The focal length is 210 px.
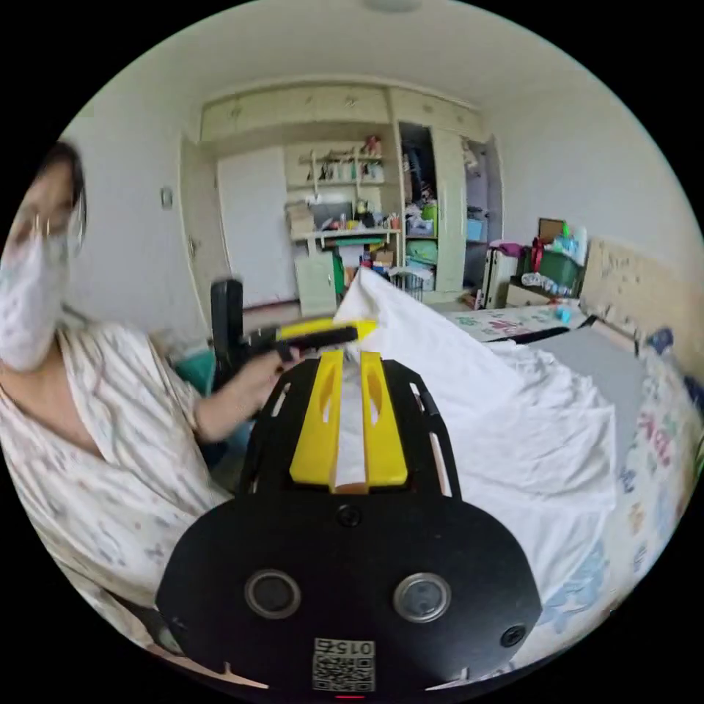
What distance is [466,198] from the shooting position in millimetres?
2009

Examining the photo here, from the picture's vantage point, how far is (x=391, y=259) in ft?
7.938

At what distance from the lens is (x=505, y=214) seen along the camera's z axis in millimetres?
1859

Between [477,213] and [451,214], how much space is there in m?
0.589

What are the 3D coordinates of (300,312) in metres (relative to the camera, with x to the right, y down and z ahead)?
(-0.687, -0.585, 2.638)

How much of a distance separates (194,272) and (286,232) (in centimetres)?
133.7

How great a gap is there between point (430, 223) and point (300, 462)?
2901mm

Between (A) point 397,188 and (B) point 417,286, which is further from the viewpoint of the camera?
(B) point 417,286

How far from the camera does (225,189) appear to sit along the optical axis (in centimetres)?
198.3

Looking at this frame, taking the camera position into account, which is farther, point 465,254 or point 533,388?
point 465,254

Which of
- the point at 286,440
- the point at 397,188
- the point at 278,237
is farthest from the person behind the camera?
the point at 278,237

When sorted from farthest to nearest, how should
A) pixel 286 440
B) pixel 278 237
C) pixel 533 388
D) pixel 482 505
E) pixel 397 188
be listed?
pixel 278 237
pixel 397 188
pixel 533 388
pixel 482 505
pixel 286 440

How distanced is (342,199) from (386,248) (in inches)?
36.21

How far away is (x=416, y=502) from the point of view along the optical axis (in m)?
0.046

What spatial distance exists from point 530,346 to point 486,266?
208.2 cm

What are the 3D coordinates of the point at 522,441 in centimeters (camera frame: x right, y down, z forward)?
(30.3, 14.9, 28.0)

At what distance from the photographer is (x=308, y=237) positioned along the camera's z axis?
6.809 ft

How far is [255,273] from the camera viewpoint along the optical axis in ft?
8.828

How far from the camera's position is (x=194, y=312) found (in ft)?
5.793

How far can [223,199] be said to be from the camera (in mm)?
2045

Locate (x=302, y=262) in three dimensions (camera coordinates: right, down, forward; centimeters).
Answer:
(-57.5, -108.0, 220.3)

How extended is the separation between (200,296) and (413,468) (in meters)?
2.521
